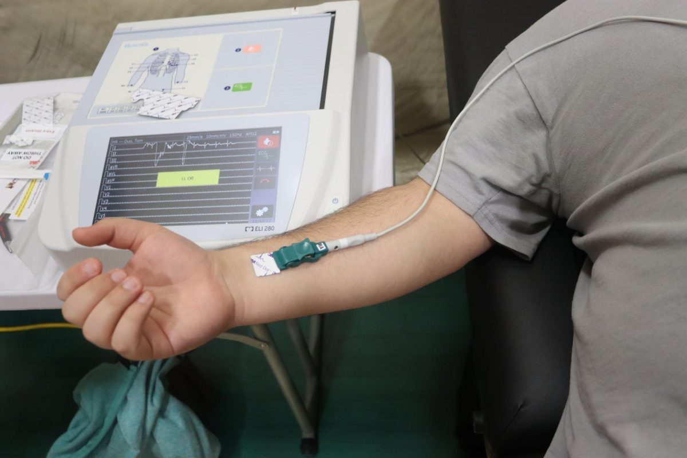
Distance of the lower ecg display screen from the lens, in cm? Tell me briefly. Approximately 78.6 cm.
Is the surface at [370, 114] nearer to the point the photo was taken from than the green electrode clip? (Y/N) N
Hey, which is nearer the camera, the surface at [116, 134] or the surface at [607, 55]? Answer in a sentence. Pretty sure it's the surface at [607, 55].
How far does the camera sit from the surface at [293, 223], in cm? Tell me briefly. Roughly 75.0 cm from the viewpoint.
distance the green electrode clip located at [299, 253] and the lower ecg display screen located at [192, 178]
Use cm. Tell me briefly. Roughly 16.9 cm in a straight line.
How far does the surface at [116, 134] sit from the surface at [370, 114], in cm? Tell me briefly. Roughly 31.0 cm in a straight line.
